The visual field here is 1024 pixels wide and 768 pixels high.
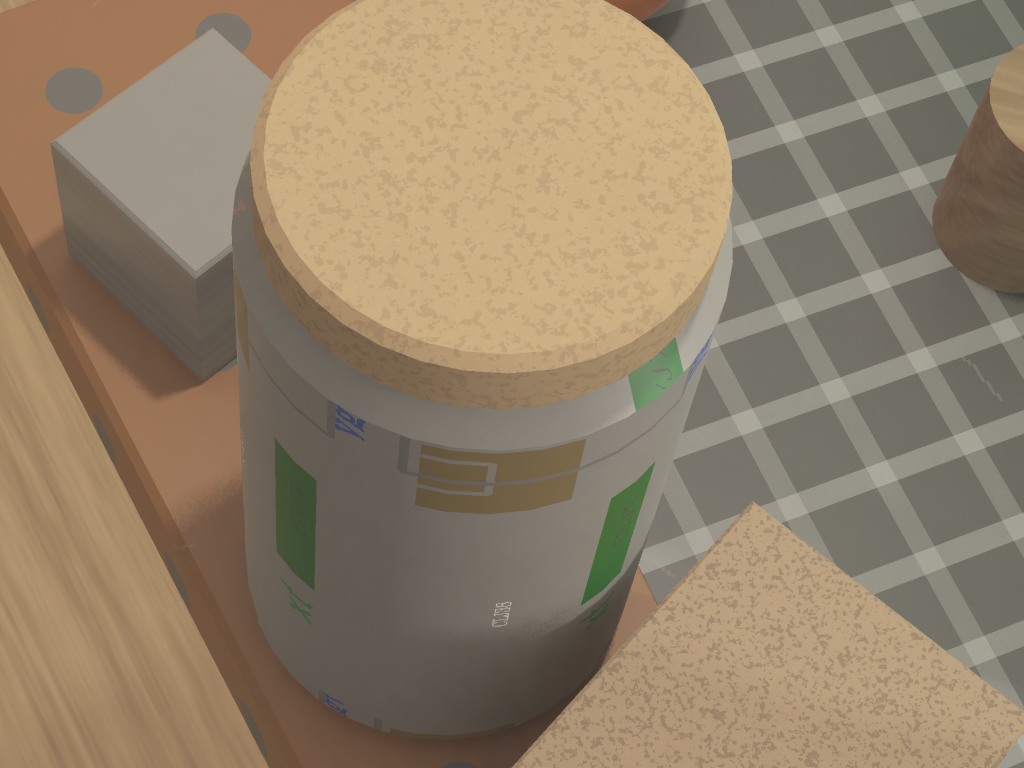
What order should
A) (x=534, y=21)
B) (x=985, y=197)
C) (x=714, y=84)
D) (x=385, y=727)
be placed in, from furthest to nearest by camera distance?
(x=714, y=84) > (x=985, y=197) > (x=385, y=727) > (x=534, y=21)

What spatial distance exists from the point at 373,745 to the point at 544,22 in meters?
0.17

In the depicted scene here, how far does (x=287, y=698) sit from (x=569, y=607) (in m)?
0.08

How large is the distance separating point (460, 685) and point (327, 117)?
0.13 metres

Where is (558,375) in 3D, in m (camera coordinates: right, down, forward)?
(0.007, -0.001, 0.322)

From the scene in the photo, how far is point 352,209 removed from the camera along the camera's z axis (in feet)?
1.07

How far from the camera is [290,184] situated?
32.8 centimetres

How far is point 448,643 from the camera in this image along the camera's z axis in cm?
39.9

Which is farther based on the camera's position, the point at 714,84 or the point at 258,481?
the point at 714,84

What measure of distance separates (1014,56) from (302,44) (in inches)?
7.89

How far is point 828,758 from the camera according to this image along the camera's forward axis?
0.39m

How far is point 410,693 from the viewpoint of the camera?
0.42m

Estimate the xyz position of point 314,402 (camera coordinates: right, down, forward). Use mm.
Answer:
(-30, 3, 339)

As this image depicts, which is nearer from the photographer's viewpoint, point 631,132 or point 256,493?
point 631,132

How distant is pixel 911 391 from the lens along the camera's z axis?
0.50 metres

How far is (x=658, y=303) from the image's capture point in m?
0.32

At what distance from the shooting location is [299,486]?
0.37m
